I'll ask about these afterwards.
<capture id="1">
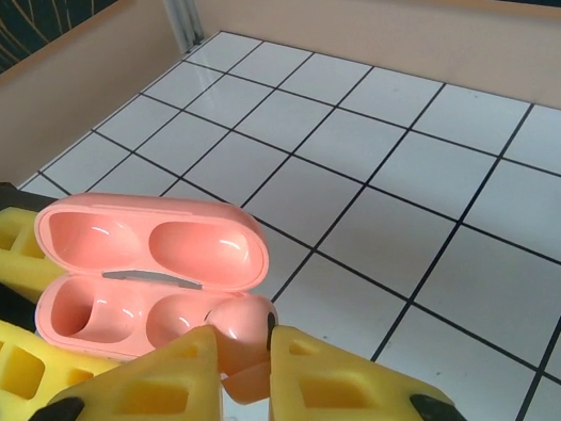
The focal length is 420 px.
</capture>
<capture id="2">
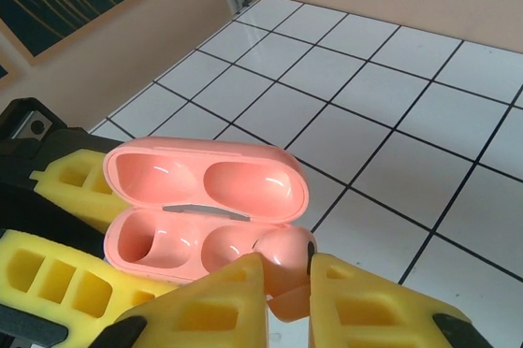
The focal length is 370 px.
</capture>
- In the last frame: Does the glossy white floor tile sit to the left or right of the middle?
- Right
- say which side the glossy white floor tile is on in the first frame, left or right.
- Right
